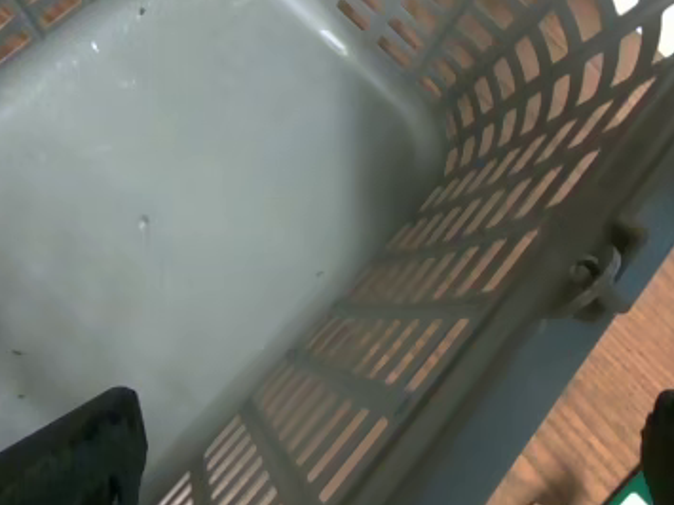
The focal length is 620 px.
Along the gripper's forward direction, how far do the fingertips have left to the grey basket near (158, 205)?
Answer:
It's 10 in.
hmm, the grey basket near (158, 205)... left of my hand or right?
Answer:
I'd say left.
